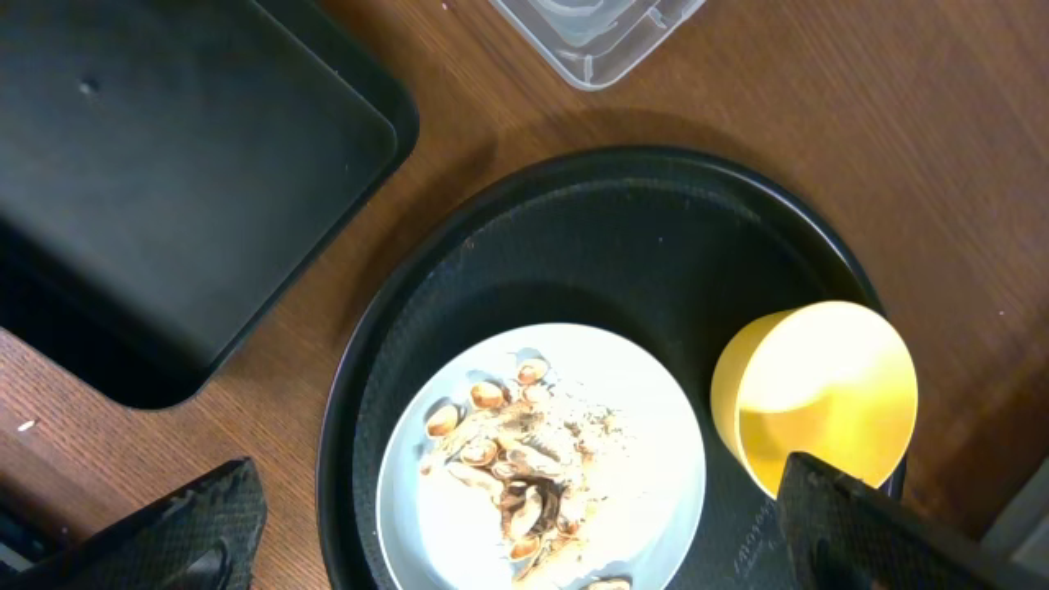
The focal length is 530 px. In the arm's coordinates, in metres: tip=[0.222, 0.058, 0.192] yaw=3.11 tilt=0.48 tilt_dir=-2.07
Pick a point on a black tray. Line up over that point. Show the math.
Black tray: at (208, 125)
Going straight down, the gripper lands at: (438, 346)
Offset right in the picture ≈ -0.114 m
Offset up in the picture ≈ 0.111 m
Picture right, in the arm's axes = (cos(yaw), sin(yaw)) = (cos(3.11), sin(3.11)) = (-1.000, 0.032)
Picture up, in the arm's axes = (-sin(yaw), cos(yaw)) = (-0.032, -1.000)
Move = offset right × picture right + offset up × picture up = -0.114 × (-1.000, 0.032) + 0.111 × (-0.032, -1.000) = (0.110, -0.115) m
Goal = tip + move = (0.222, 0.058) + (0.110, -0.115) = (0.332, -0.057) m
Length of the move = √(0.110² + (-0.115)²) = 0.159 m
Lined up before the move (within 0.02 m)? 0.159 ≥ 0.02, so no
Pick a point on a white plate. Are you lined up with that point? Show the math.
White plate: at (438, 538)
Going straight down, the gripper lands at: (438, 346)
Offset right in the picture ≈ 0.000 m
Offset up in the picture ≈ -0.108 m
Picture right, in the arm's axes = (cos(yaw), sin(yaw)) = (cos(3.11), sin(3.11)) = (-1.000, 0.032)
Picture up, in the arm's axes = (-sin(yaw), cos(yaw)) = (-0.032, -1.000)
Move = offset right × picture right + offset up × picture up = 0.000 × (-1.000, 0.032) + (-0.108) × (-0.032, -1.000) = (0.003, 0.108) m
Goal = tip + move = (0.222, 0.058) + (0.003, 0.108) = (0.225, 0.166) m
Length of the move = √(0.003² + 0.108²) = 0.108 m
Lined up (within 0.02 m)? 0.108 ≥ 0.02, so no
